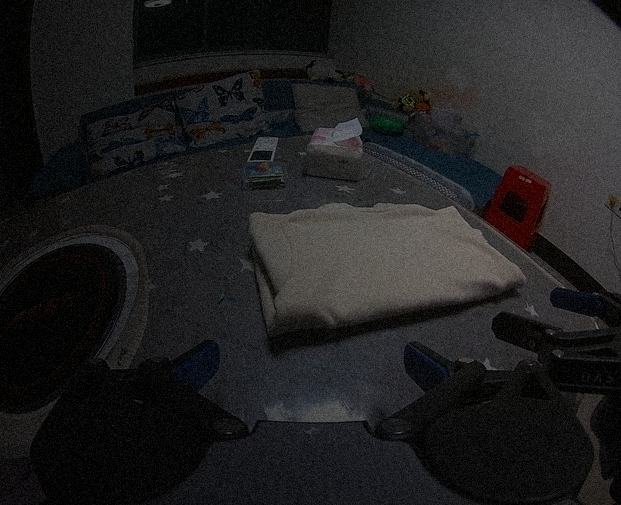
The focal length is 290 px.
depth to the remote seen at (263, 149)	0.501 metres
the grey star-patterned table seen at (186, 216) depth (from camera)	0.334 metres
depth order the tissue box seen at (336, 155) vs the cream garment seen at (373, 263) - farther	the tissue box
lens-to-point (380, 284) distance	0.224 metres
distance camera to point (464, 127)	1.623 metres
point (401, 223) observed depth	0.315 metres
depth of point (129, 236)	0.299 metres
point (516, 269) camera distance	0.255 metres
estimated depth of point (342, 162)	0.423 metres
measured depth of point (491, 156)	1.639 metres
